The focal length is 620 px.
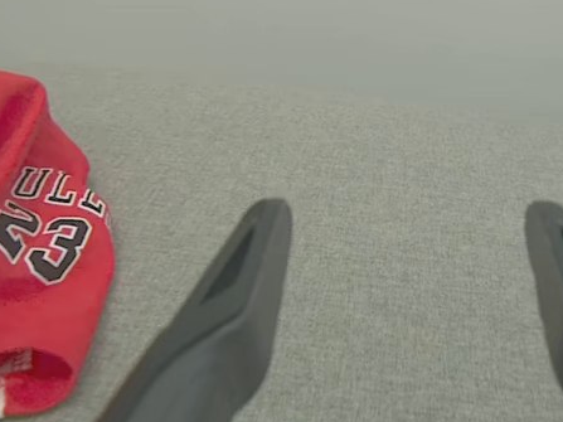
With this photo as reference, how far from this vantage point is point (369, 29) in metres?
0.691

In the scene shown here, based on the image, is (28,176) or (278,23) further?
(278,23)

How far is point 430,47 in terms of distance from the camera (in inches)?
26.84

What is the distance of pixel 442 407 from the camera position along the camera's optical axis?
0.211 m

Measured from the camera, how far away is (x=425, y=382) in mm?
220

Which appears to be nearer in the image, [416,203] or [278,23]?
[416,203]

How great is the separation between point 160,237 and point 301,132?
0.123 meters

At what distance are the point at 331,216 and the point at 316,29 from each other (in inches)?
18.12

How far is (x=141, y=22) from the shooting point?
2.517 ft

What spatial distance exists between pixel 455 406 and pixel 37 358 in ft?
0.460

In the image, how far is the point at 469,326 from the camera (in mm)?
238

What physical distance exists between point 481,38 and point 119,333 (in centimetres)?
55.0

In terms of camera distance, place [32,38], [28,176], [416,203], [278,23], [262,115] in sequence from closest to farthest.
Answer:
[28,176], [416,203], [262,115], [278,23], [32,38]

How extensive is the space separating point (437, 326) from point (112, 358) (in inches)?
4.68

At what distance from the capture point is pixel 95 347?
0.799 feet

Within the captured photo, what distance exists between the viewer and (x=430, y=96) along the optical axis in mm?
714

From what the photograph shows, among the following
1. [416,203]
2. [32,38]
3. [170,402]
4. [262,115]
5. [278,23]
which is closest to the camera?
[170,402]

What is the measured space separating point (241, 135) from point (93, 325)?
0.533 feet

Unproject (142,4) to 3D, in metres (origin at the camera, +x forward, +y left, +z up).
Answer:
(0.753, 0.156, 0.241)

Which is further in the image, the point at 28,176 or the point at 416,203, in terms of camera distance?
the point at 416,203

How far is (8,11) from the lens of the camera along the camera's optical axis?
2.655ft

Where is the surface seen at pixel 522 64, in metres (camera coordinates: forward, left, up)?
(0.661, -0.272, 0.168)

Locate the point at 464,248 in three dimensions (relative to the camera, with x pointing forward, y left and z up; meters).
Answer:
(0.277, -0.084, -0.018)
